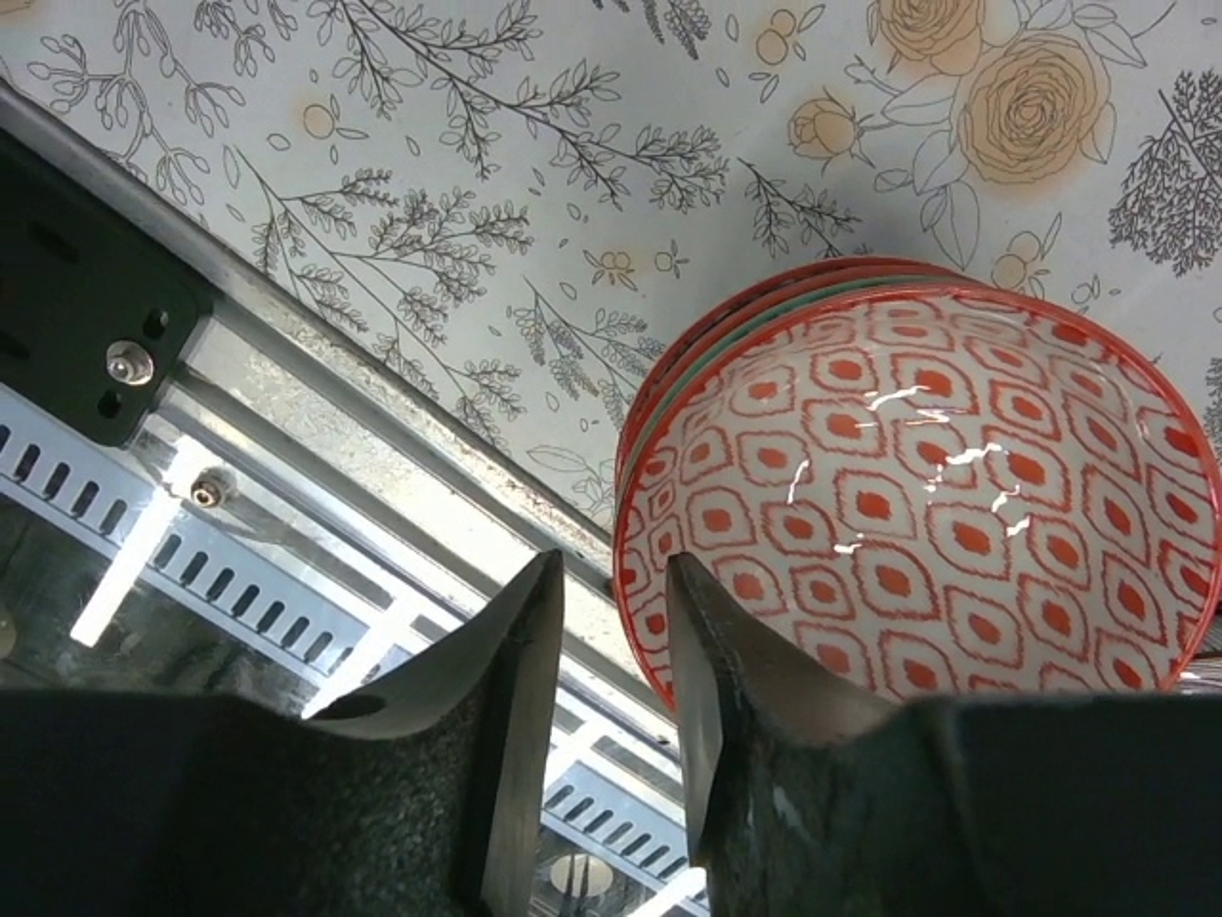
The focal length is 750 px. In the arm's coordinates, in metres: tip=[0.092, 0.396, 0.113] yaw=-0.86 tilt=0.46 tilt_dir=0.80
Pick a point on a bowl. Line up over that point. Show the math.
Bowl: at (948, 486)
Going straight down, the gripper lands at: (616, 541)
Gap right in the picture ≈ 0.083 m
Gap up in the picture ≈ -0.005 m, ignoring height (the point only appears above the landing spot because of the viewpoint)
Picture right, in the arm's axes = (cos(yaw), sin(yaw)) = (cos(-0.86), sin(-0.86)) = (0.652, -0.758)
Picture up, in the arm's axes = (-sin(yaw), cos(yaw)) = (0.758, 0.652)
Move = gap right · picture right + gap up · picture up = 0.083 · (0.652, -0.758) + (-0.005) · (0.758, 0.652) = (0.050, -0.066) m
New position = tip + move = (0.092, 0.396) + (0.050, -0.066) = (0.142, 0.330) m
Distance to move = √(0.050² + (-0.066)²) = 0.083 m
Lined up before moving (within 0.02 m)? 0.083 ≥ 0.02, so no
